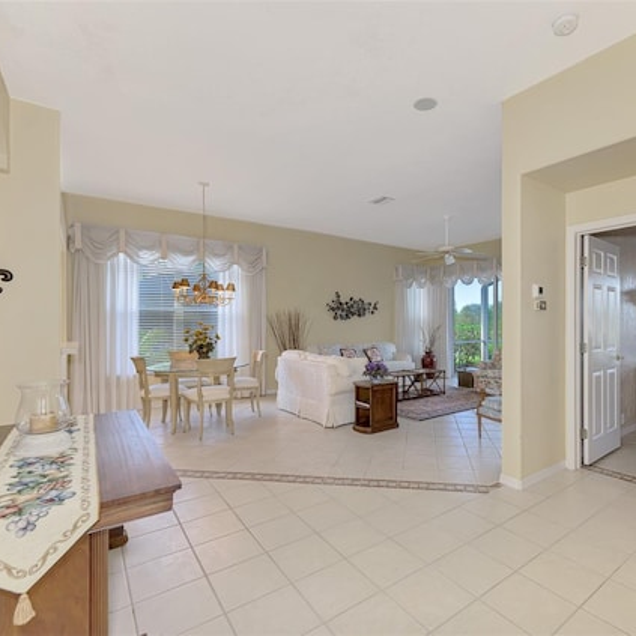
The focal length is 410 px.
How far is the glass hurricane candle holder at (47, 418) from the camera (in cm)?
172.6
